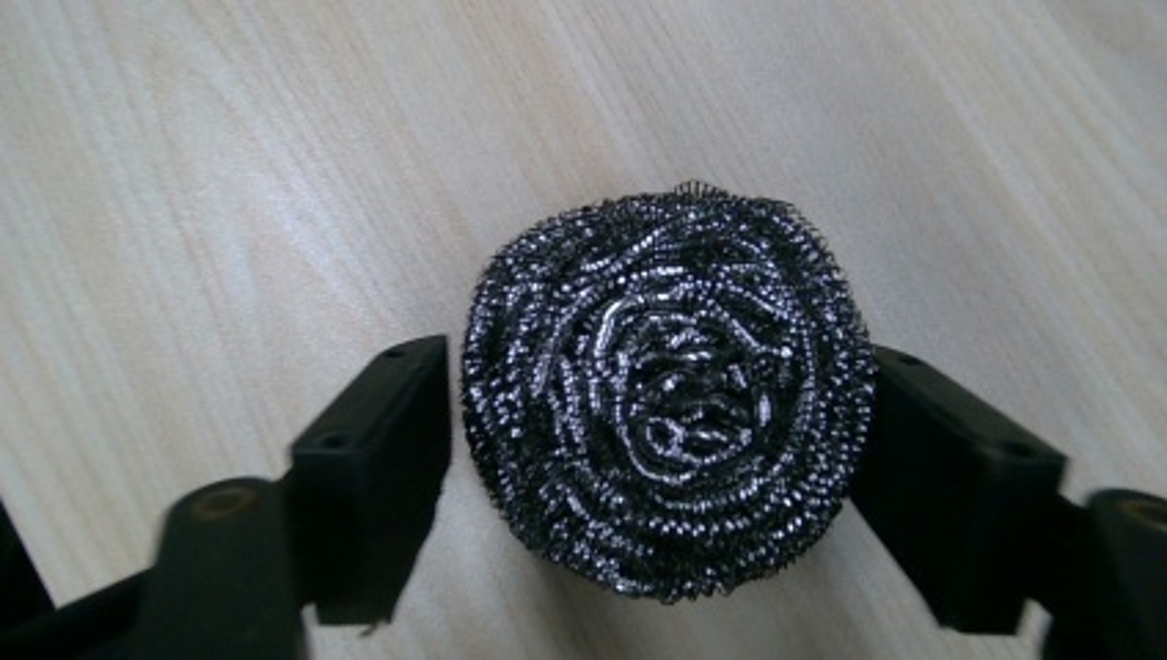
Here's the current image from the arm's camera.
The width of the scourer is 0.05 metres.
